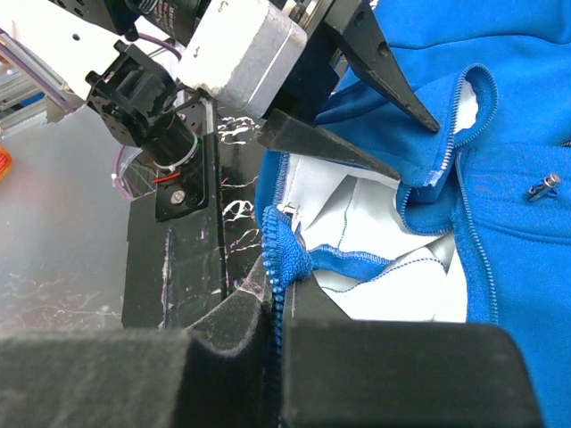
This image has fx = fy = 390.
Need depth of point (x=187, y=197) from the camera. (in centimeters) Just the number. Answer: 47.9
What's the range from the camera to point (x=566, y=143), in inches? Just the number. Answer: 11.1
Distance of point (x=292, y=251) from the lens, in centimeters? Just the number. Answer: 11.5
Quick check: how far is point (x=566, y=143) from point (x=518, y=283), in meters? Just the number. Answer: 0.119
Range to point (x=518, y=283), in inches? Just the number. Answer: 9.8
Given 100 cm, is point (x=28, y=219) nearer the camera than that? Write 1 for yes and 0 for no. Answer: 1
